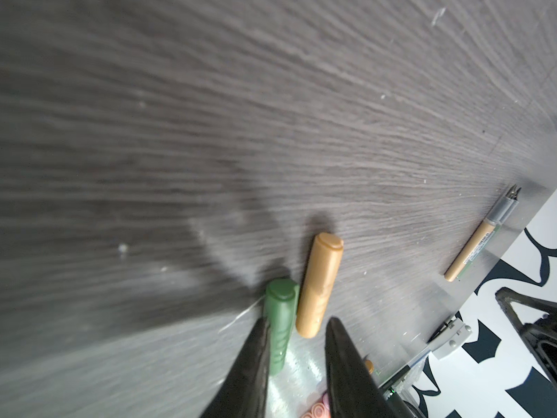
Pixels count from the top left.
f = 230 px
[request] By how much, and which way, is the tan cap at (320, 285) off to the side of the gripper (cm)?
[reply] 1.1 centimetres right
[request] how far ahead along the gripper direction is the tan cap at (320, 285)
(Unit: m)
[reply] about 0.013 metres
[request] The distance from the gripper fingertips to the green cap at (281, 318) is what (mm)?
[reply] about 8 millimetres
